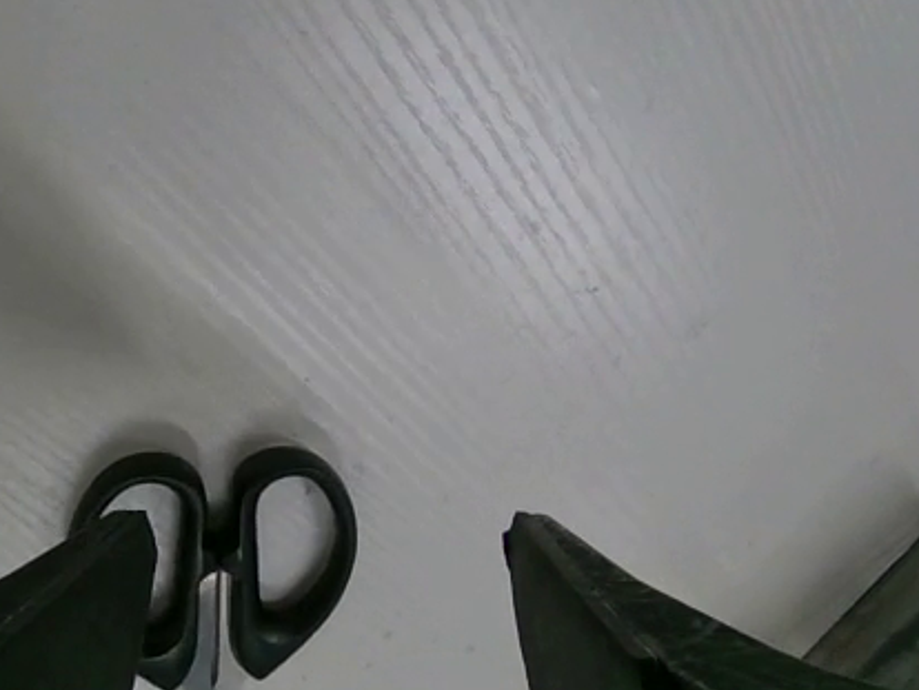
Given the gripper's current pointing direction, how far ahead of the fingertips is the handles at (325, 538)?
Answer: The handles at (325, 538): 29 millimetres.
